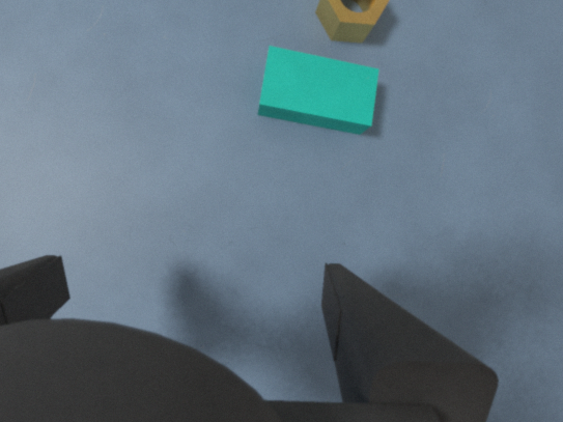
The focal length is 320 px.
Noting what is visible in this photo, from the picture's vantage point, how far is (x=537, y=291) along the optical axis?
192 millimetres

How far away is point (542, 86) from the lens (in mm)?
200

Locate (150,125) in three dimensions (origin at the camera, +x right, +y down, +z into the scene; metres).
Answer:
(-0.070, -0.045, 0.165)

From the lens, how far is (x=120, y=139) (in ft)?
0.53

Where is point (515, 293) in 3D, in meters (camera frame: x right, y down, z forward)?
(0.134, 0.048, 0.189)

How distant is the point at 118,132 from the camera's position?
162mm

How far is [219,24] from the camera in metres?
0.17

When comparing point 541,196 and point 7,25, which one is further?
point 541,196

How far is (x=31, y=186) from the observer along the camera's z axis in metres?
0.15

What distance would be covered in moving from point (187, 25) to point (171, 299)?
0.482ft

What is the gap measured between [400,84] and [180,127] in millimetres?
127

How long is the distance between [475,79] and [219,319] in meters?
0.20

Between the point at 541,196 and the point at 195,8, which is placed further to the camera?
the point at 541,196

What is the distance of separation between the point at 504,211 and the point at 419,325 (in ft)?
0.52

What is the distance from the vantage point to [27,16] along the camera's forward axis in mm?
158

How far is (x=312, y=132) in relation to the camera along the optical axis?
0.18 metres
